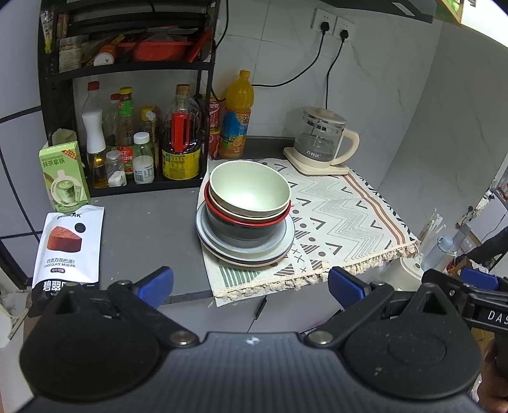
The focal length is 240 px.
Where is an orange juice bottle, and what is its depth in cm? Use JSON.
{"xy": [240, 91], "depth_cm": 59.9}
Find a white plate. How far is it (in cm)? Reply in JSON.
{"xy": [260, 246], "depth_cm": 43.0}
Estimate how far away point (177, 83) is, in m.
0.58
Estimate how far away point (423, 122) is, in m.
0.97
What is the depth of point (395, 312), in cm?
8.1
